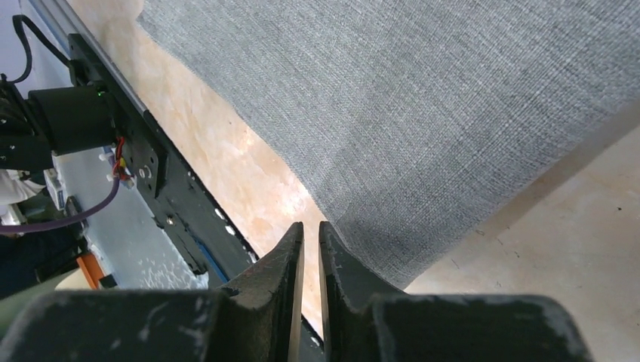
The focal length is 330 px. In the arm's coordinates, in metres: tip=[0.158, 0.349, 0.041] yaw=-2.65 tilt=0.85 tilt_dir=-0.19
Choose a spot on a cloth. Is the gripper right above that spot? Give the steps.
Cloth: pixel (419, 102)
Going straight down, the gripper lands at: (335, 214)
Gap right in the picture ≈ 0.036 m
Gap up in the picture ≈ 0.058 m
Picture right, in the arm's axes = (cos(yaw), sin(yaw)) = (cos(-2.65), sin(-2.65)) = (-0.882, -0.472)
Picture up, in the arm's axes = (-sin(yaw), cos(yaw)) = (0.472, -0.882)
Move = gap right × picture right + gap up × picture up = 0.036 × (-0.882, -0.472) + 0.058 × (0.472, -0.882) = (-0.004, -0.068) m
Target = tip + move = (0.158, 0.349) + (-0.004, -0.068) = (0.154, 0.281) m
Distance to move = √((-0.004)² + (-0.068)²) = 0.068 m
Lined up (within 0.02 m)? 0.068 ≥ 0.02, so no
